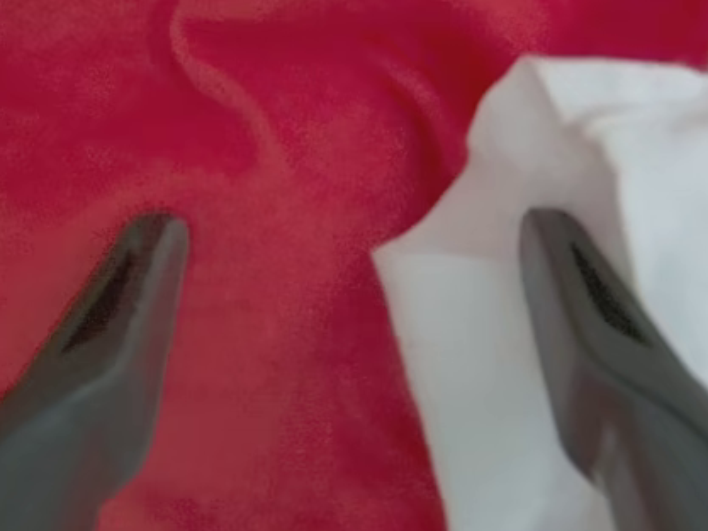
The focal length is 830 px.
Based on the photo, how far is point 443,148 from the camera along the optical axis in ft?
0.40

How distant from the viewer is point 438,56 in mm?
119

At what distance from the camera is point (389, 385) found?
12.8 cm

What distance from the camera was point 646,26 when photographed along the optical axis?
0.397 ft

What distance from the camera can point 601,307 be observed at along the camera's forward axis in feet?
0.29

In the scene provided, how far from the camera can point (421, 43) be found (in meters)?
0.12

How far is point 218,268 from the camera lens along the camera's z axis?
121 millimetres

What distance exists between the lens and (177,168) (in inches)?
4.60
